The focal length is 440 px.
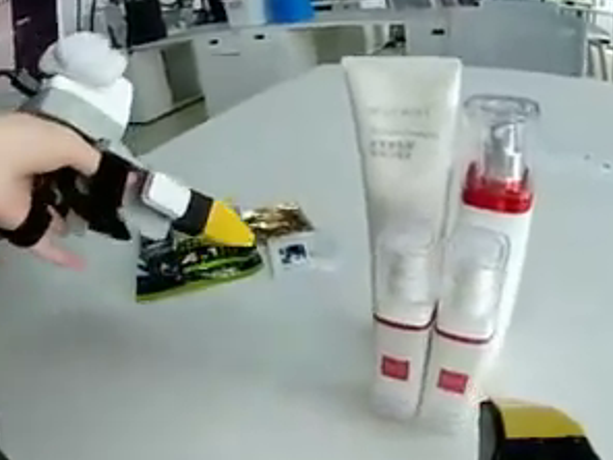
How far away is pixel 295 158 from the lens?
60.3 centimetres

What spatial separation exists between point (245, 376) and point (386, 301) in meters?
0.13

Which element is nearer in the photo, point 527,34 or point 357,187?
point 357,187

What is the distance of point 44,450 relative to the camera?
222 millimetres

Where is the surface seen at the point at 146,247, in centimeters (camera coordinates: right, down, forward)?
(-16.6, 1.9, 43.2)

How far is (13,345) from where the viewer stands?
31.3 centimetres

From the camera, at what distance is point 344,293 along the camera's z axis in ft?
1.13

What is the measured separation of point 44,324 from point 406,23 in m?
2.37

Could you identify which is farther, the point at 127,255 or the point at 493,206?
the point at 127,255

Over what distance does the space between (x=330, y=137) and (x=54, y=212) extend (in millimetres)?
464

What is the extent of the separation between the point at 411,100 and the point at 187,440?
0.749 feet

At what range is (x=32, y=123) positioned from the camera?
20.7 cm

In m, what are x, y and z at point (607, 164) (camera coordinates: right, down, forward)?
(0.413, -0.082, 0.482)

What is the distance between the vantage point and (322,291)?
350 mm

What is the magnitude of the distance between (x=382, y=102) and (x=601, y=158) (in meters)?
0.47

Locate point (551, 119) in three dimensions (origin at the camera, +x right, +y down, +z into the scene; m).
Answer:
(0.424, -0.180, 0.640)

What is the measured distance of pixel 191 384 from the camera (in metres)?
0.27

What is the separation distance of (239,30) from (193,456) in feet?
9.40

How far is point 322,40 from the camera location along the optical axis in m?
2.89

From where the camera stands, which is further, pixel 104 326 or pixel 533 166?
pixel 533 166

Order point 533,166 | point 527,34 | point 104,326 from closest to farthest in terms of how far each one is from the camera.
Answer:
point 104,326, point 533,166, point 527,34

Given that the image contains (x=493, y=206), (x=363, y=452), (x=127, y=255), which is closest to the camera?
(x=493, y=206)

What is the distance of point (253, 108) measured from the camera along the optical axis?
86.0 cm
